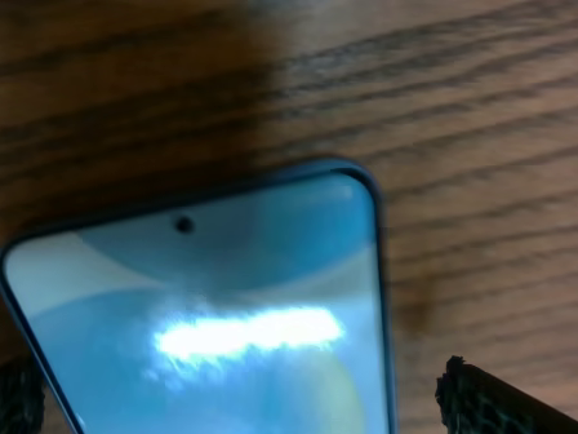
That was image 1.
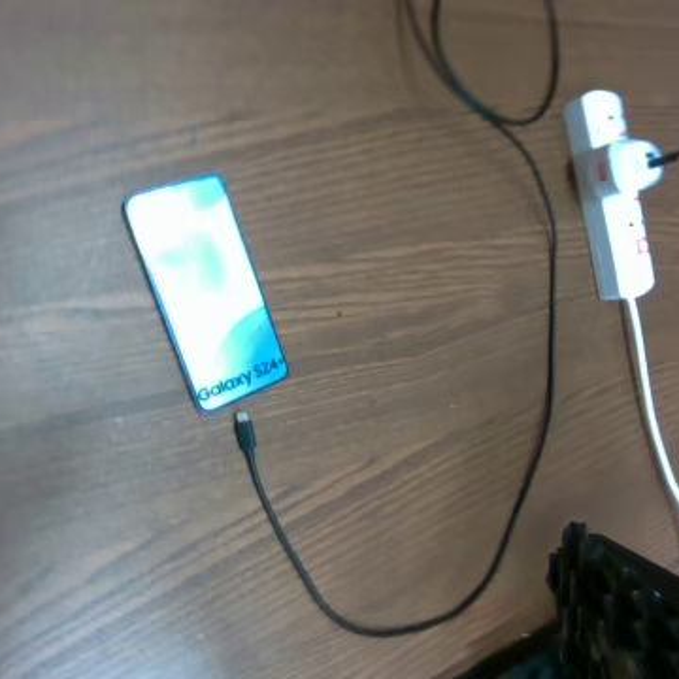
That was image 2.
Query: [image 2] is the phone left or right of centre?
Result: left
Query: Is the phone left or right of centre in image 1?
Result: left
